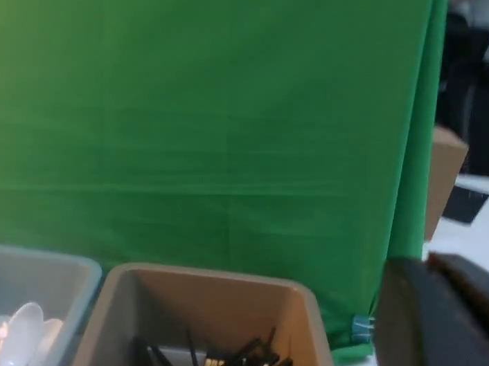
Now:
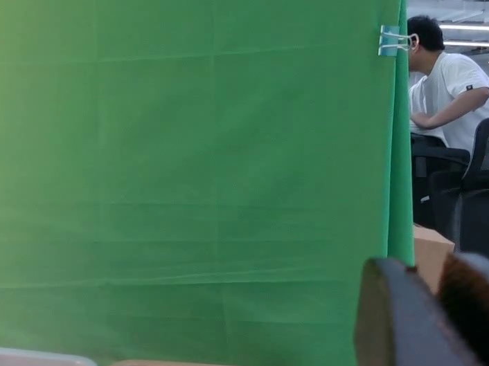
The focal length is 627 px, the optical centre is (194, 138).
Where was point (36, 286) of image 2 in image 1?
[39, 188]
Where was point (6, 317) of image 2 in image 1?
[10, 216]
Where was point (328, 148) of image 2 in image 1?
[351, 61]
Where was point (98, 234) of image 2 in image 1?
[101, 140]
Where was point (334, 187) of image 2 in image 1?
[354, 102]
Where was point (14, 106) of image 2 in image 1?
[11, 1]
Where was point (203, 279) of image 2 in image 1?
[209, 189]
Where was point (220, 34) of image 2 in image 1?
out of view
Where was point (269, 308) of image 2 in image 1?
[275, 219]
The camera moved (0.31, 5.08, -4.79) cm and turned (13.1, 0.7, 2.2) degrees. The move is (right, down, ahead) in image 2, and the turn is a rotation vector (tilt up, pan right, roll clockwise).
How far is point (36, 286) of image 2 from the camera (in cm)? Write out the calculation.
Same point in image 1: (39, 188)
Lens distortion: small
Without the rotation = (39, 188) rotated by (-13.1, -0.7, -2.2) degrees = (28, 345)
Parallax in y = 345 − 286 = 59 px
Pixels from centre = 345 − 138 = 207 px
Depth = (focal length × move down − pixels from centre × move ahead) ÷ parallax = (627 × 5.08 − 207 × (-4.79)) ÷ 59 = (3185.16 − (-991.53)) ÷ 59 = 4176.69 ÷ 59 = 70.8 cm
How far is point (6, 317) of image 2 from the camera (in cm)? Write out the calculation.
Same point in image 1: (10, 216)
Lens distortion: small
Without the rotation = (10, 216) rotated by (-13.1, -0.7, -2.2) degrees = (-3, 377)
Parallax in y = 377 − 317 = 60 px
Pixels from centre = 377 − 138 = 239 px
Depth = (focal length × move down − pixels from centre × move ahead) ÷ parallax = (627 × 5.08 − 239 × (-4.79)) ÷ 60 = (3185.16 − (-1144.81)) ÷ 60 = 4329.97 ÷ 60 = 72.2 cm
